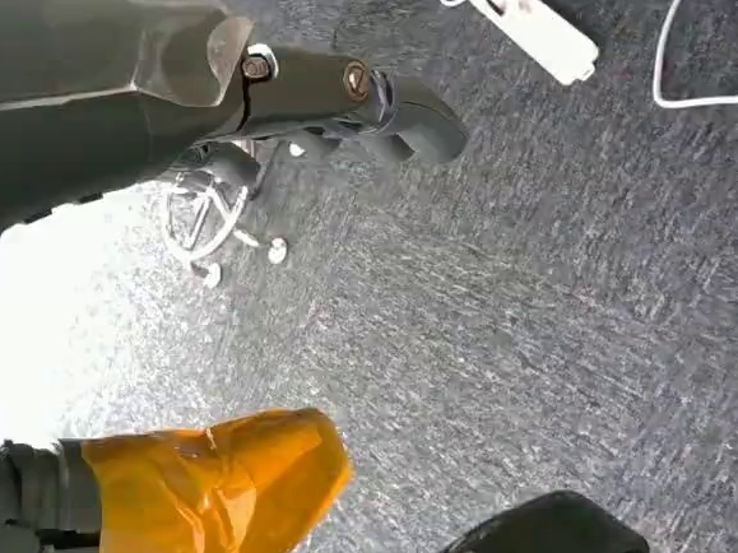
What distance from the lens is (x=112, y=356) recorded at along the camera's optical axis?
1.360m

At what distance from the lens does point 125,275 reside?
139.9 cm

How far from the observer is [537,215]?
699 mm

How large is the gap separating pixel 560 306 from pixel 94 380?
4.049ft

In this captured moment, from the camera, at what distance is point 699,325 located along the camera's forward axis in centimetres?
56.7

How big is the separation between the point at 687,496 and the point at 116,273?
4.461 feet

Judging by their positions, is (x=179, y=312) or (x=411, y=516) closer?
(x=411, y=516)

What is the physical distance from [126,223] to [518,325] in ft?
3.805

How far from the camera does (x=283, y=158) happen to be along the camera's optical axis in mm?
1053

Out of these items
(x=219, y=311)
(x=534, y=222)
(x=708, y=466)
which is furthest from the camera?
(x=219, y=311)

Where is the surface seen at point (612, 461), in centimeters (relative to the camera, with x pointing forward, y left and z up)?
(58.9, -25.5, -19.6)

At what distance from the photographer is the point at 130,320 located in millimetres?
1329

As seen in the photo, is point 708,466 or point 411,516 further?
point 411,516

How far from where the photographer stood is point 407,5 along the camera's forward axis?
926mm

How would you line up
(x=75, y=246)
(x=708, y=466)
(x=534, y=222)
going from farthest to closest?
(x=75, y=246)
(x=534, y=222)
(x=708, y=466)

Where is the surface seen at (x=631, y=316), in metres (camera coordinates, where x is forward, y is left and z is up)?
(0.608, -0.281, -0.044)

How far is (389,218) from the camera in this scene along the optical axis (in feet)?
2.800

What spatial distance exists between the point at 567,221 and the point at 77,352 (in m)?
1.394

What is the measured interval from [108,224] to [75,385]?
46.9 cm

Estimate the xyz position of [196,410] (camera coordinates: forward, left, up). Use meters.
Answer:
(1.080, 0.351, -0.274)

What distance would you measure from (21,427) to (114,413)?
0.664 metres

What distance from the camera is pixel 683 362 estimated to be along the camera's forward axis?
1.865ft

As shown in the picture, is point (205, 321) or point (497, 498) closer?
point (497, 498)
